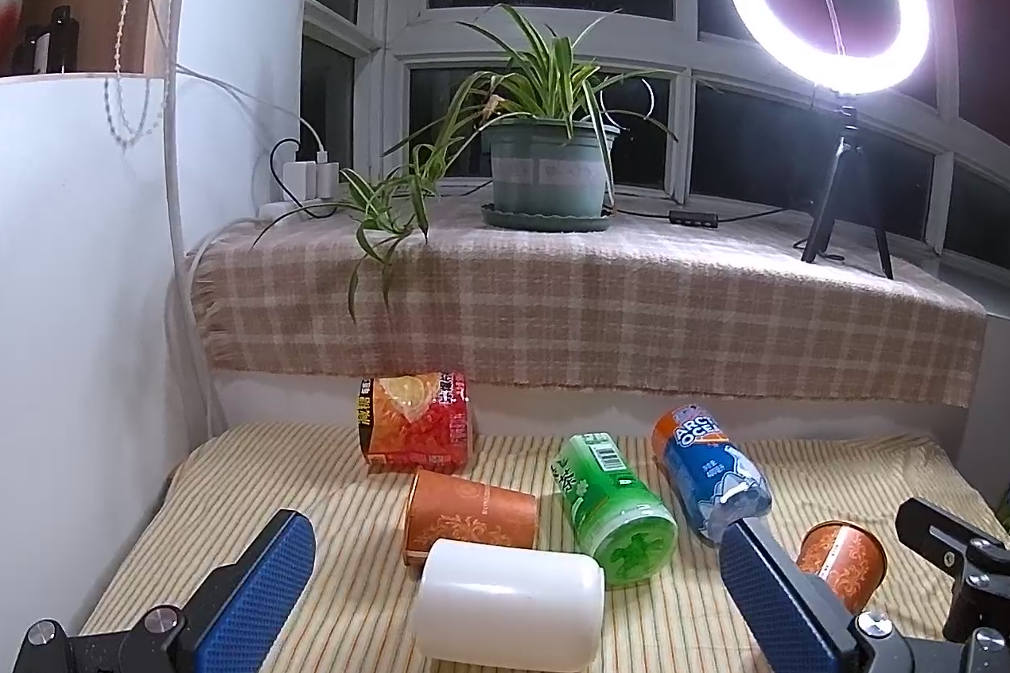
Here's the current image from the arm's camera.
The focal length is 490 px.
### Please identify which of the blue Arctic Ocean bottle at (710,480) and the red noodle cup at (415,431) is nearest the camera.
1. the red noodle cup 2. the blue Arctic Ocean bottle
2. the blue Arctic Ocean bottle

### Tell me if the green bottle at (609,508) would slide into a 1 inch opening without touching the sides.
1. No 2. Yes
1. No

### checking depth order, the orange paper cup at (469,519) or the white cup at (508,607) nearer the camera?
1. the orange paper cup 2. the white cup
2. the white cup

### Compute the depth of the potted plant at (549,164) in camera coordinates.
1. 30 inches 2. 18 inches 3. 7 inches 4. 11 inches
2. 18 inches

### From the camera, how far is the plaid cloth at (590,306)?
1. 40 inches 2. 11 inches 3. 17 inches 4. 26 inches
3. 17 inches

